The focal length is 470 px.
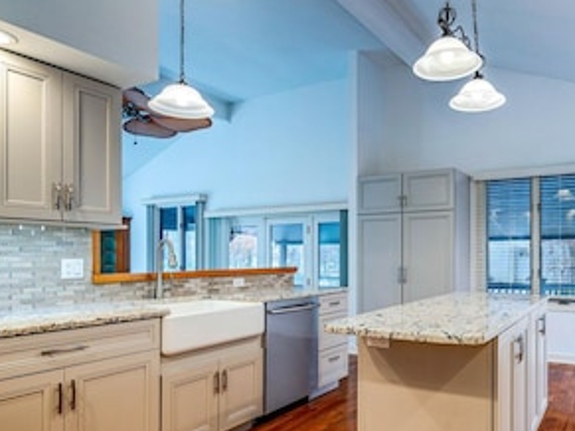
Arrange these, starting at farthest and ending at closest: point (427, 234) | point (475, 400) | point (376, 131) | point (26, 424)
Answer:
point (376, 131)
point (427, 234)
point (26, 424)
point (475, 400)

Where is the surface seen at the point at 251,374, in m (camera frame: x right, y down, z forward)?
(-0.18, 1.02, 3.08)

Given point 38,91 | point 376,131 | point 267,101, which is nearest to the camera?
point 38,91

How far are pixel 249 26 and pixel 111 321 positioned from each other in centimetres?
342

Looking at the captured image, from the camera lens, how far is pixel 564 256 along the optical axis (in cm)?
438

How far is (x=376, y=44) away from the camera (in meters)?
5.13

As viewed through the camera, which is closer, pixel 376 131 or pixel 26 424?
pixel 26 424

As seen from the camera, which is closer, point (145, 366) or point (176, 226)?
point (145, 366)

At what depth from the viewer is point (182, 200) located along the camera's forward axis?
757cm

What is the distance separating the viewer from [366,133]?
5442mm

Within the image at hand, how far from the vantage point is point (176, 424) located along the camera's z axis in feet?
8.76

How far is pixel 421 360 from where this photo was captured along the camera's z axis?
192cm

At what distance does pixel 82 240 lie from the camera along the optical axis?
2.95m

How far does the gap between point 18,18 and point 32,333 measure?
131 centimetres

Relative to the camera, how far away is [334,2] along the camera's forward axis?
4.29m

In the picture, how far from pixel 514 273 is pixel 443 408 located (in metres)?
3.39

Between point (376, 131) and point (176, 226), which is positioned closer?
point (376, 131)

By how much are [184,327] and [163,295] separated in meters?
0.62

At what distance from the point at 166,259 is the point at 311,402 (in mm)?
1505

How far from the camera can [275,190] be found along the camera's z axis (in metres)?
6.55

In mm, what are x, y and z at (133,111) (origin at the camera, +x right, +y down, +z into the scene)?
(-1168, -830, 4238)

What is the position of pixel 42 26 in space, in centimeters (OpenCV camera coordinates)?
(-100, -81, 236)

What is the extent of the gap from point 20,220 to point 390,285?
11.1 ft
